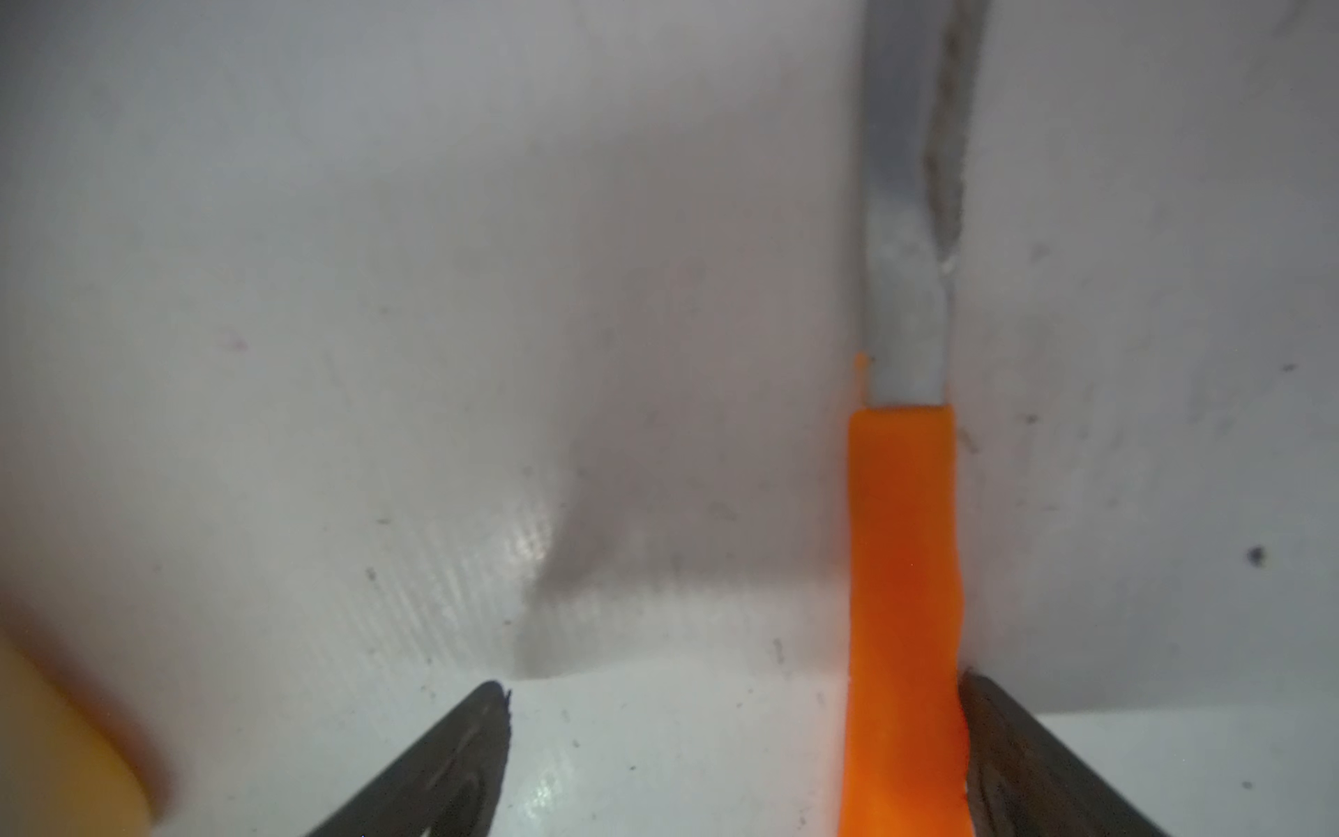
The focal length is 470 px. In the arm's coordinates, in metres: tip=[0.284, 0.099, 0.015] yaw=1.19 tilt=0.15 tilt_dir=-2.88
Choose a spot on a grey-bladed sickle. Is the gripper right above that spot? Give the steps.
Grey-bladed sickle: pixel (899, 294)
Spot straight below the gripper: (705, 700)
Gap right in the picture ≈ 0.025 m
Gap up in the picture ≈ 0.074 m
Picture right, in the arm's axes = (cos(yaw), sin(yaw)) = (cos(1.19), sin(1.19)) = (0.372, 0.928)
Picture up, in the arm's axes = (-sin(yaw), cos(yaw)) = (-0.928, 0.372)
Move = gap right × picture right + gap up × picture up = 0.025 × (0.372, 0.928) + 0.074 × (-0.928, 0.372) = (-0.059, 0.051) m
New position = tip + move = (0.284, 0.099) + (-0.059, 0.051) = (0.225, 0.150) m
Distance to move = √((-0.059)² + 0.051²) = 0.078 m
Lined up (within 0.02 m)? 0.078 ≥ 0.02, so no
